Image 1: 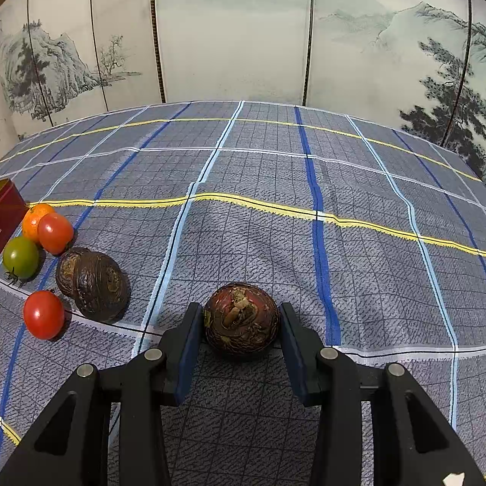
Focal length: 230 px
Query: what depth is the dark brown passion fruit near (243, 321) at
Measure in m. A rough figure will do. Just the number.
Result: 0.10
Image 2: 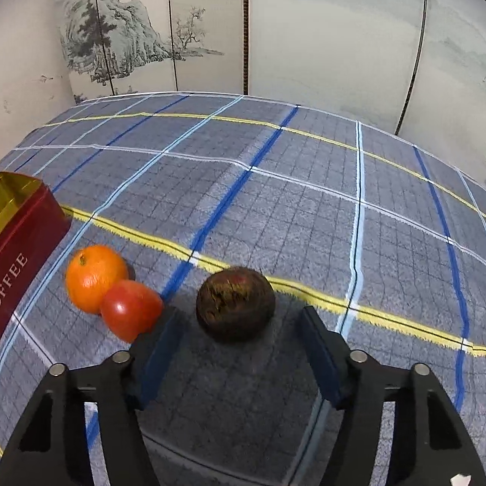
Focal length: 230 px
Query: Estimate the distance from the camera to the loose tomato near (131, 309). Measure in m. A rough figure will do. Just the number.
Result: 0.10
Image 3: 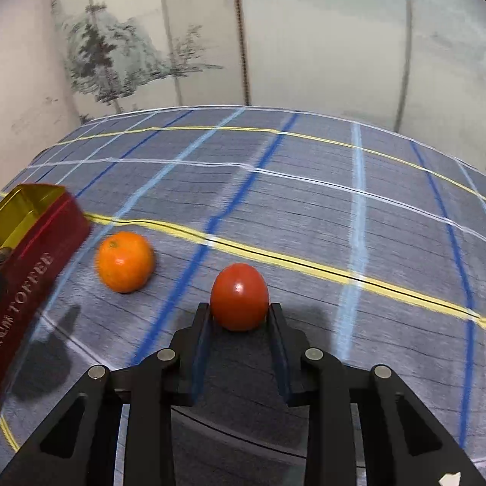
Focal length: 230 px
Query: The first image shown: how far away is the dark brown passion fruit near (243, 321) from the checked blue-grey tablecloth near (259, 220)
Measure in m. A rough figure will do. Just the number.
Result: 0.09
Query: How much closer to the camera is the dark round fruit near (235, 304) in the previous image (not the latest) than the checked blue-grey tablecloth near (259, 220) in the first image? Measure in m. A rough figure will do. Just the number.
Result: 0.07
